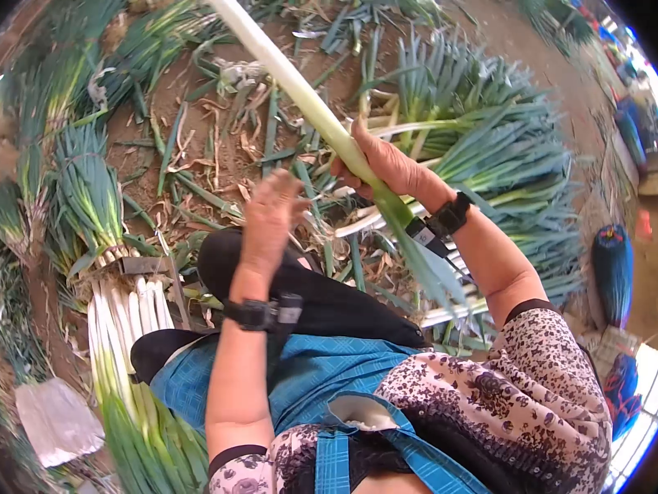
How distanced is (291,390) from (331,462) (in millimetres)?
152

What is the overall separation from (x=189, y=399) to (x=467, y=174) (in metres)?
0.878

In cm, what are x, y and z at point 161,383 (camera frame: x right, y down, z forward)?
(-28.7, 23.7, 32.1)

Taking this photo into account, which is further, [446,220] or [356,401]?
[446,220]

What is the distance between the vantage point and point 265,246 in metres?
0.296

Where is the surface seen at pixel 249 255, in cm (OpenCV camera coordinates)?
(-9.6, 1.0, 29.5)

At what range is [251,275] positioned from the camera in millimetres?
290

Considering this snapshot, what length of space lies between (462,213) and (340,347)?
9.37 inches

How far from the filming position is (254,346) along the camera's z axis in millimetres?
278

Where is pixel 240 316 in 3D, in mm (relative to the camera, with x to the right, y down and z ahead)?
(-102, 81, 275)

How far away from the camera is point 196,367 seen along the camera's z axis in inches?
14.26

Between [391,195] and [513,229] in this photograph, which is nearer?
[391,195]

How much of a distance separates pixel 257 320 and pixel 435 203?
26.9 cm

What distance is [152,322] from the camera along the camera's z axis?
19.68 inches

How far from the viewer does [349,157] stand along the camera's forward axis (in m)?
0.314

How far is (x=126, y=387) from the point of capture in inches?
15.37

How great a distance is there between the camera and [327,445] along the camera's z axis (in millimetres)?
177

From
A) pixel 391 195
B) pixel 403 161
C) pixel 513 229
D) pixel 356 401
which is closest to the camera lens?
pixel 356 401

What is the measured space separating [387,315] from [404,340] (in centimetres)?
5.1

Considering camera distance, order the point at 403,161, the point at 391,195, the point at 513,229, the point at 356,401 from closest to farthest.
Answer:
the point at 356,401 < the point at 403,161 < the point at 391,195 < the point at 513,229

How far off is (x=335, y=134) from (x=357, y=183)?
0.073m

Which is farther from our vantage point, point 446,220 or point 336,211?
point 336,211

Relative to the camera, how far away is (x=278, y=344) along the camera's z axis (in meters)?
0.317
